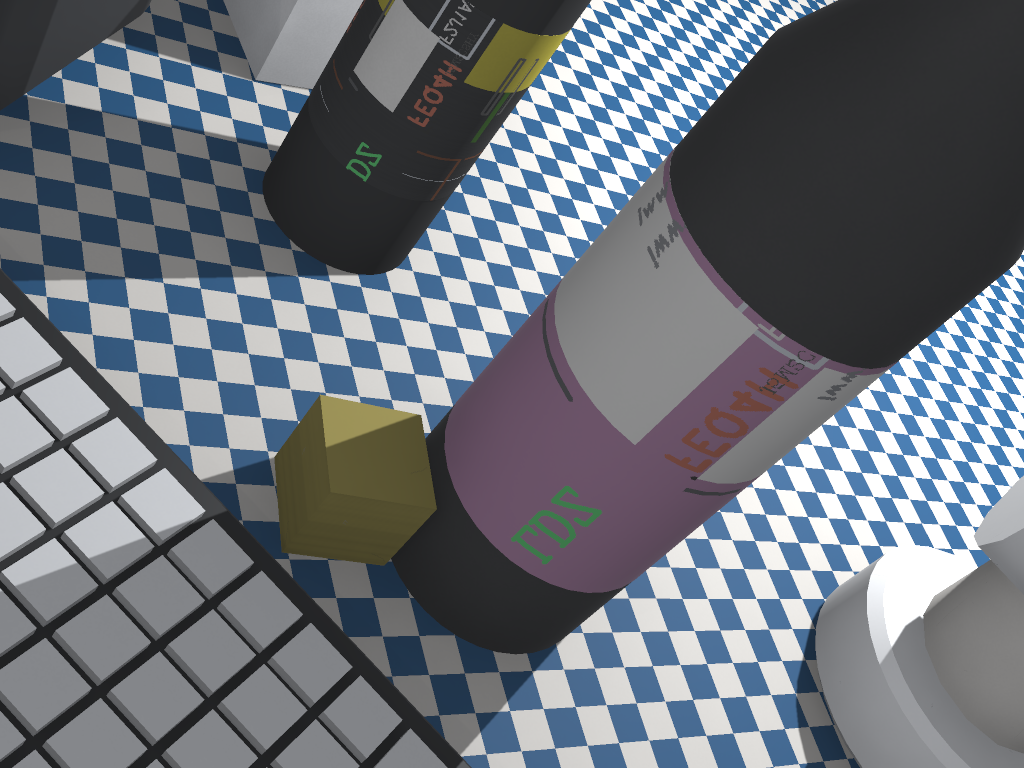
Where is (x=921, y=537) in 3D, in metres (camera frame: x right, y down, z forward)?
(0.178, 0.067, 0.542)

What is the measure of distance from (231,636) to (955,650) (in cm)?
25.0

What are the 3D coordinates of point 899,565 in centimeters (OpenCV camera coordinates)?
(14.2, 6.7, 45.8)

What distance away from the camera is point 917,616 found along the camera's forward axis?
1.458ft

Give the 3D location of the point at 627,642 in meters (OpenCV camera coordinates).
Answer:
(0.038, 0.085, 0.411)

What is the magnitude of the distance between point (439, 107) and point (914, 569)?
0.792ft

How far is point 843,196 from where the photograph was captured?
0.258m

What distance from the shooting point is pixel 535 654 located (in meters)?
0.387

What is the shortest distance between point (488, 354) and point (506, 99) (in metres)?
0.101

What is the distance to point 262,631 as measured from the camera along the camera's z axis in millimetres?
320

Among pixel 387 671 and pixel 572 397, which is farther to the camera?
pixel 387 671

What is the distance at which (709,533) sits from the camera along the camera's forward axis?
1.532ft

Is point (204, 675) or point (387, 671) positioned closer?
point (204, 675)

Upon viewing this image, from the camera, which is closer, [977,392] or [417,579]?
[417,579]

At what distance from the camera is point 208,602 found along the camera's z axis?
32.0 cm

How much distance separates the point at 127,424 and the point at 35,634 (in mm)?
68

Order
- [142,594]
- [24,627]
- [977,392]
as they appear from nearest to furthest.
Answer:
[24,627], [142,594], [977,392]

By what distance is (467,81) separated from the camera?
1.269 feet

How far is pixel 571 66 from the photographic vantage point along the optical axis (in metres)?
0.629

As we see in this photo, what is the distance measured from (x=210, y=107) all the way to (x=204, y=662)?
9.14 inches

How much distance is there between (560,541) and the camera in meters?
0.339

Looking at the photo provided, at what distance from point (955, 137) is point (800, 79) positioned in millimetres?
34

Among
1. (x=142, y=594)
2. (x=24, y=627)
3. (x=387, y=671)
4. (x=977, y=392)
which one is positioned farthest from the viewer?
(x=977, y=392)
